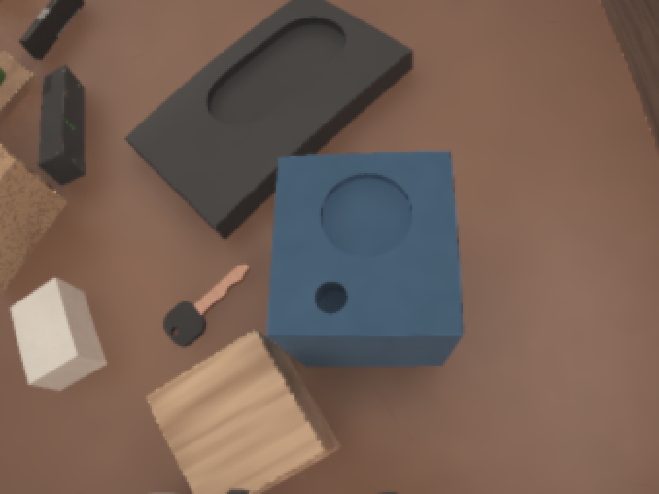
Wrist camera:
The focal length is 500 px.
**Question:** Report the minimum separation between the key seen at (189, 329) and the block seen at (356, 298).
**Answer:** approx. 2.7 centimetres

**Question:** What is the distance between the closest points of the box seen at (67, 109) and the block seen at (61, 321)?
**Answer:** approx. 6.9 centimetres

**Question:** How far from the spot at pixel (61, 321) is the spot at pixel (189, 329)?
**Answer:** approx. 6.1 centimetres

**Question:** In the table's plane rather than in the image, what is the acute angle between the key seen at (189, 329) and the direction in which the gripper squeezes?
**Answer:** approx. 42 degrees

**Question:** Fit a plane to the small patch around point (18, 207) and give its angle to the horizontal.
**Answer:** approx. 90 degrees

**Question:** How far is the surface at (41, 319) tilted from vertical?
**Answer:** approx. 90 degrees

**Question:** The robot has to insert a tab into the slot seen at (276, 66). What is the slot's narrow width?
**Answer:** approx. 4.1 centimetres

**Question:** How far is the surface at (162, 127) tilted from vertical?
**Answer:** approx. 90 degrees

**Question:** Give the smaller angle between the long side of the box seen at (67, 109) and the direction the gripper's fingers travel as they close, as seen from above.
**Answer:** approx. 73 degrees

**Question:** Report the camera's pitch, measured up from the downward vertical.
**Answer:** approx. 22 degrees

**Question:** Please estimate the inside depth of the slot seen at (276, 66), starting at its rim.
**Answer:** approx. 0.6 centimetres

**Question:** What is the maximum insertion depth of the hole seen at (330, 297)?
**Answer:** approx. 0.9 centimetres

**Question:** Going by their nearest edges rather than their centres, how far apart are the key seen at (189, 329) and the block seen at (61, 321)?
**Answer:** approx. 3.6 centimetres

